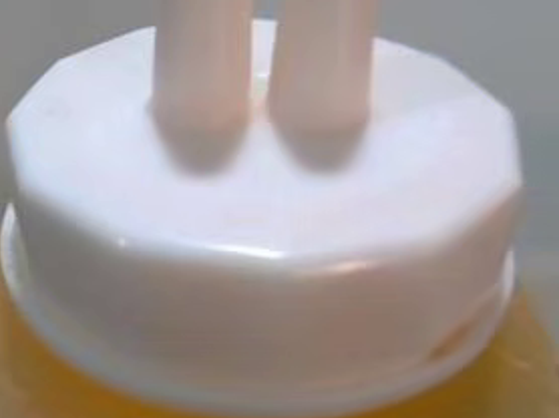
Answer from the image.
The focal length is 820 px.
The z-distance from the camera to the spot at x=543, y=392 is 0.07 m.
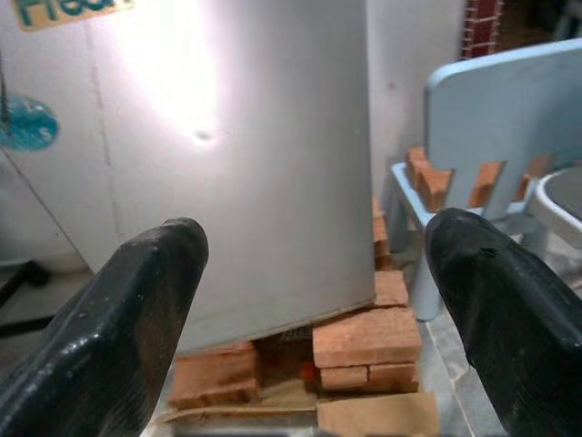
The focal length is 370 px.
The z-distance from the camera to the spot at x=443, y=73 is 0.53 m.
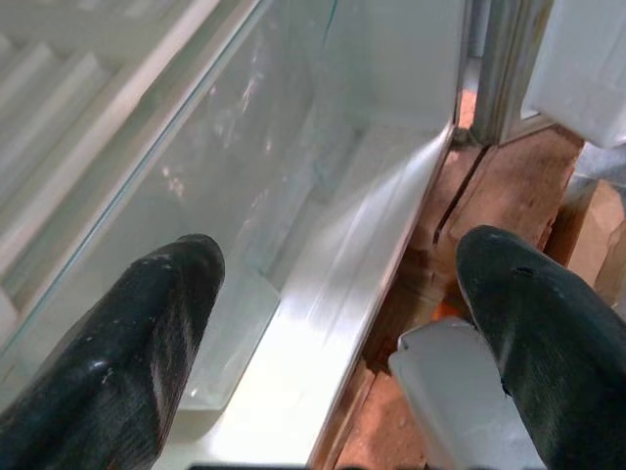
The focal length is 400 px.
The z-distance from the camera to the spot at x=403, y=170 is 0.41 m.
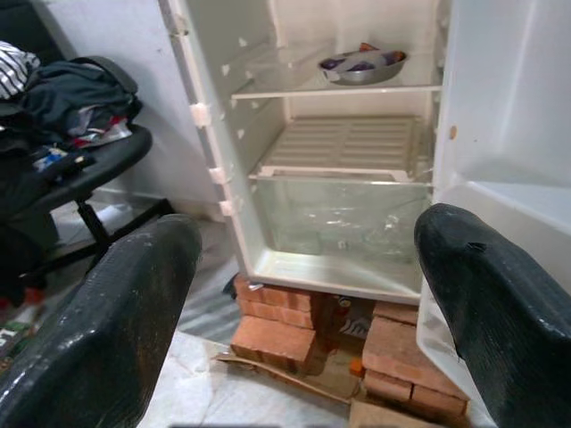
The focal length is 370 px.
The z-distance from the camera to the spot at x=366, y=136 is 0.84 m.
